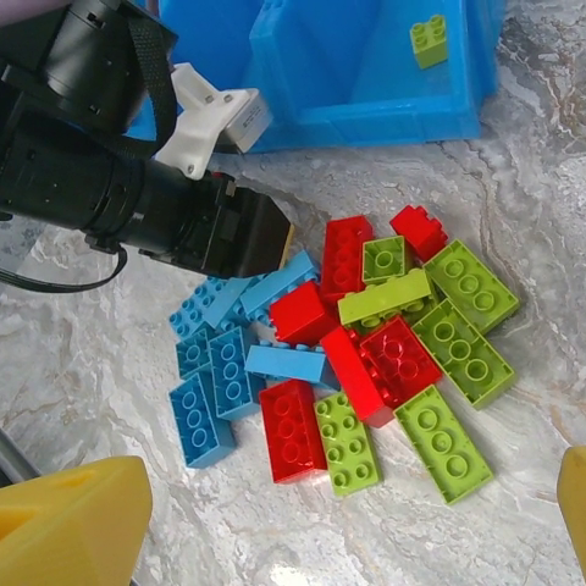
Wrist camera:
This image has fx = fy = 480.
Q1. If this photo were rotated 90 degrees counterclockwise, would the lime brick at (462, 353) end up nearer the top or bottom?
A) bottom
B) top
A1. B)

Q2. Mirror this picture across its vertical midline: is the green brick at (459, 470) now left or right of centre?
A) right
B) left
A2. B)

